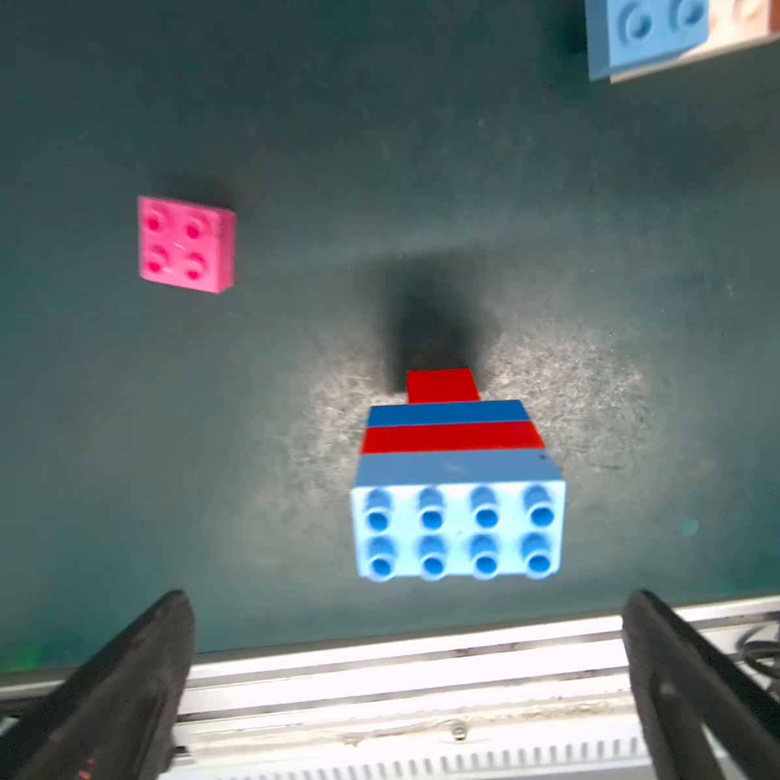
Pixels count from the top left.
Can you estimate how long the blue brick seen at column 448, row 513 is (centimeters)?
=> 6.2 cm
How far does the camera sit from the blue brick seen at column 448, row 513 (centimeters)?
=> 12.9 cm
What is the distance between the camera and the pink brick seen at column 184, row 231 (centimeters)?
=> 18.3 cm
